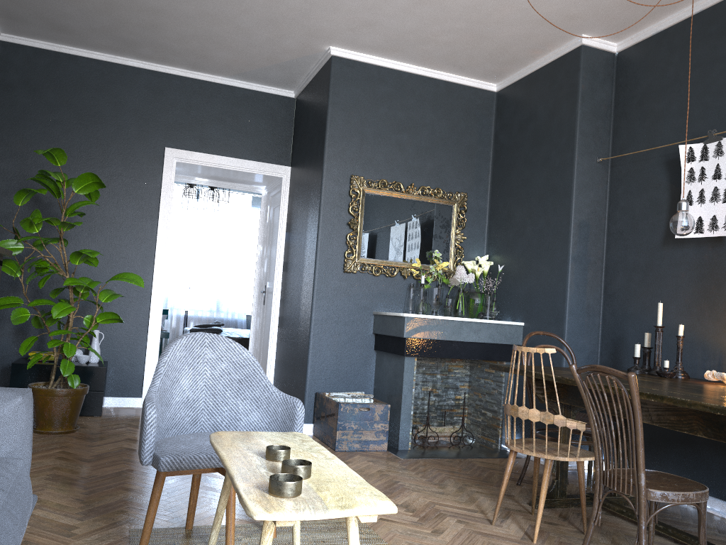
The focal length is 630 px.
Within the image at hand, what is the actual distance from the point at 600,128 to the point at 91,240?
13.6ft

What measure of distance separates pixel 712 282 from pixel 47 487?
370 cm

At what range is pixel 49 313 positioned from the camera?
4262 millimetres

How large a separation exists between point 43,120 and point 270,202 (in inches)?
90.7

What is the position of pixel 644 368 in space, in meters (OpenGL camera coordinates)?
(1.63, -0.50, -3.64)

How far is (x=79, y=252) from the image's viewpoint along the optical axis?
13.9ft

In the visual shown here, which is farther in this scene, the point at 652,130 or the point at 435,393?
the point at 435,393

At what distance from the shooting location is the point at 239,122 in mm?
5805

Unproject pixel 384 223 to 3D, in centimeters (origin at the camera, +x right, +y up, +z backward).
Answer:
(17, 47, -503)

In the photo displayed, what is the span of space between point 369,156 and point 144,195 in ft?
6.67

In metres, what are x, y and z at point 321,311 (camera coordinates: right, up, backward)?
(-0.32, -0.23, -4.86)

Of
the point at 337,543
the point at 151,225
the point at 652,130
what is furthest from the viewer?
the point at 151,225

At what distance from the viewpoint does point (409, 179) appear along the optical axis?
5.15m

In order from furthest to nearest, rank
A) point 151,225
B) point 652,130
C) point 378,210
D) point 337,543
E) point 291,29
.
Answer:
point 151,225, point 378,210, point 291,29, point 652,130, point 337,543

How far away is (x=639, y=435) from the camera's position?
7.17ft

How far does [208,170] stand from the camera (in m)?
6.15

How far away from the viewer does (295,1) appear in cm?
422

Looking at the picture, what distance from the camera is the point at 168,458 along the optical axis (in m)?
2.15

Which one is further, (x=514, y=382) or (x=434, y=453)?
(x=514, y=382)

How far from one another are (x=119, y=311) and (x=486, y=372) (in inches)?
124

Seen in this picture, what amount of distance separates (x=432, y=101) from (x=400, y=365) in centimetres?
224

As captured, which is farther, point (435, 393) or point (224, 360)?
point (435, 393)

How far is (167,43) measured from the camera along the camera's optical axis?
16.7 ft
